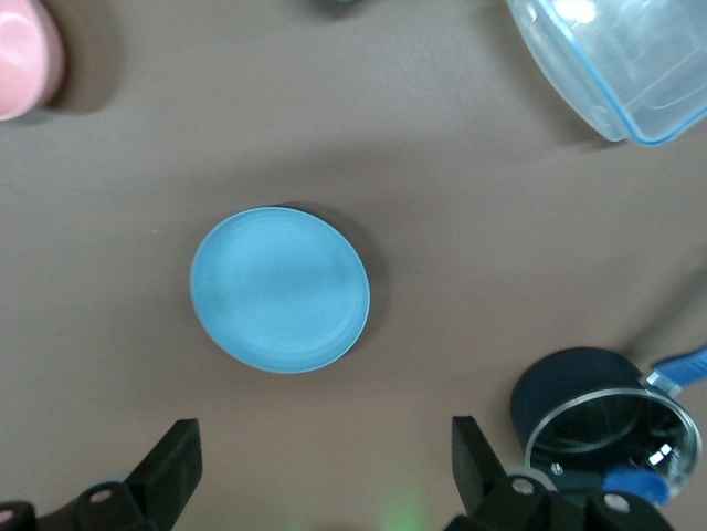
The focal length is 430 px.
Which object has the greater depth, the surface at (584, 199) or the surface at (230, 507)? The surface at (230, 507)
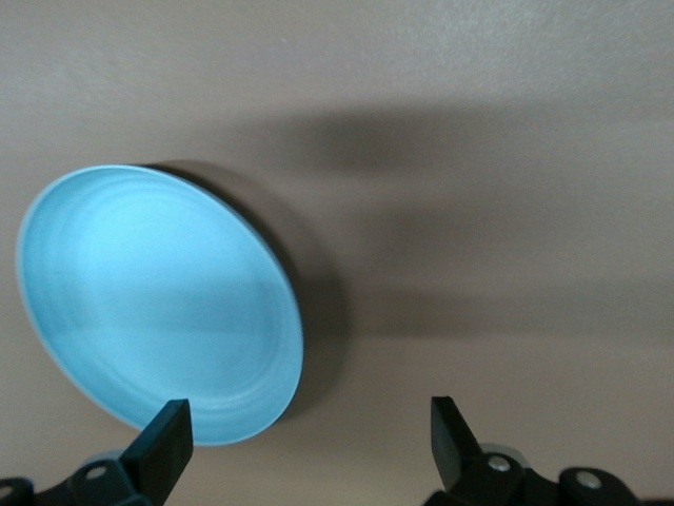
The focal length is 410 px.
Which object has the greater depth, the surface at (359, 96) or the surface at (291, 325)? The surface at (291, 325)
